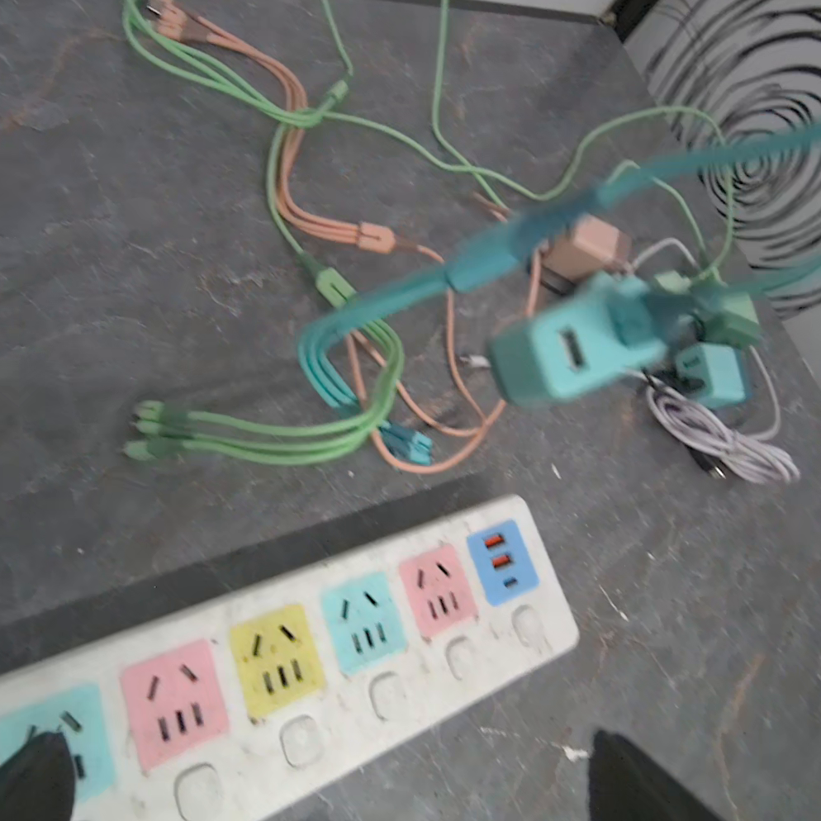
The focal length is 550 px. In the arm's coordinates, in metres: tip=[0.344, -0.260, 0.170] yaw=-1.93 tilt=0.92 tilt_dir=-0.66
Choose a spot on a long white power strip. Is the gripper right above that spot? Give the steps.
Long white power strip: pixel (230, 674)
Going straight down, the gripper lands at: (196, 721)
Gap right in the picture ≈ 0.012 m
Gap up in the picture ≈ 0.015 m
Picture right, in the arm's axes = (cos(yaw), sin(yaw)) = (cos(-1.93), sin(-1.93)) = (-0.352, -0.936)
Picture up, in the arm's axes = (-sin(yaw), cos(yaw)) = (0.936, -0.352)
Move = gap right × picture right + gap up × picture up = 0.012 × (-0.352, -0.936) + 0.015 × (0.936, -0.352) = (0.010, -0.017) m
New position = tip + move = (0.344, -0.260) + (0.010, -0.017) = (0.354, -0.277) m
Distance to move = √(0.010² + (-0.017)²) = 0.01972 m
Lined up (within 0.02 m)? 0.01972 < 0.02, so yes
